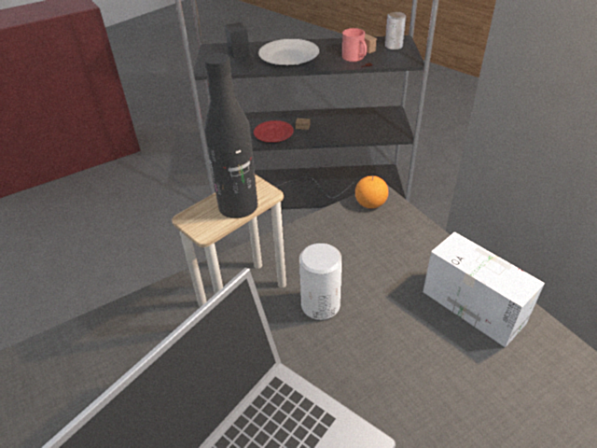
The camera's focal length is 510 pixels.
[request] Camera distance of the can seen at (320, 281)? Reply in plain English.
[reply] The camera depth at the can seen at (320, 281) is 78.9 cm.
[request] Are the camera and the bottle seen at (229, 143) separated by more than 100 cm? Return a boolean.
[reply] False
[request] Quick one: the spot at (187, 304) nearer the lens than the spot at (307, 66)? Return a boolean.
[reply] True
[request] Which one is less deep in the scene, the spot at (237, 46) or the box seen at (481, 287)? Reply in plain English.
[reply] Of the two, the spot at (237, 46) and the box seen at (481, 287), the one nearest the camera is the box seen at (481, 287).
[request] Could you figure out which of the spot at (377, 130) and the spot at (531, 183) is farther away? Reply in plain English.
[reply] Checking the spot at (377, 130) against the spot at (531, 183), the farther from the camera turns out to be the spot at (377, 130).
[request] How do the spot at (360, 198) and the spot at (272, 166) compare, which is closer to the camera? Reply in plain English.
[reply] The spot at (360, 198) and the spot at (272, 166) differ in depth, and the closer of them is the spot at (360, 198).
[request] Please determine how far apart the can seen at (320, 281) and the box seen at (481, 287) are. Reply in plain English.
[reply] The 3D distance between the can seen at (320, 281) and the box seen at (481, 287) comes to 24.7 cm.
